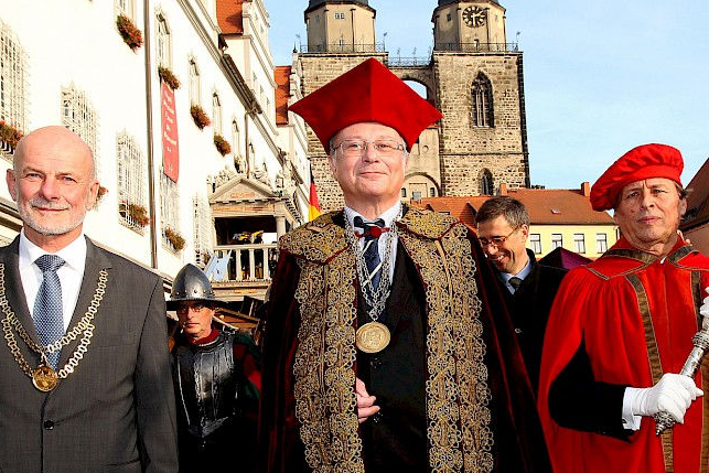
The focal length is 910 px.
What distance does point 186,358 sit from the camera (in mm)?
6805

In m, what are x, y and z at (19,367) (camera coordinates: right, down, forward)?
(-1.16, 0.46, 3.24)

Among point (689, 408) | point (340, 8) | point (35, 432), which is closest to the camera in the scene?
point (35, 432)

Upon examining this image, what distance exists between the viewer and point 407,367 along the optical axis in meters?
3.34

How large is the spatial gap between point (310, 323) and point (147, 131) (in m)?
17.4

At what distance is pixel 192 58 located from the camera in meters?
25.0

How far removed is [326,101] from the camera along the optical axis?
3.61m

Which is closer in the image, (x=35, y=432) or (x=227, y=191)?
(x=35, y=432)

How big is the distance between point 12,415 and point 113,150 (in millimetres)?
15190

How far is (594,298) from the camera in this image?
13.6 feet

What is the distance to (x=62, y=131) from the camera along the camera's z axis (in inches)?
137

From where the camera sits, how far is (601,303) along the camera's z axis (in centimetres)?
410

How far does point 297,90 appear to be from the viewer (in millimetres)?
51011

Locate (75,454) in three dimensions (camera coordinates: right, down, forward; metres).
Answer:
(-0.96, 0.75, 3.20)

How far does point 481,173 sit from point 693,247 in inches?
2410

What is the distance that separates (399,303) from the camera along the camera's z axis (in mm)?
3456

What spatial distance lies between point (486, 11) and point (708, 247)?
30.3m

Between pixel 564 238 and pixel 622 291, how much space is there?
5281 cm

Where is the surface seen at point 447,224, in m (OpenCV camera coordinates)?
(0.37, -0.05, 3.62)

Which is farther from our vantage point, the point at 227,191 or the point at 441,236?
the point at 227,191

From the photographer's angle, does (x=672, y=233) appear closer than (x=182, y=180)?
Yes

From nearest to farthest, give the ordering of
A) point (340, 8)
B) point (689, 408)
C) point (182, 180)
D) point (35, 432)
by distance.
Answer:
point (35, 432), point (689, 408), point (182, 180), point (340, 8)

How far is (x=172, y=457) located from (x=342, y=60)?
67.4 m
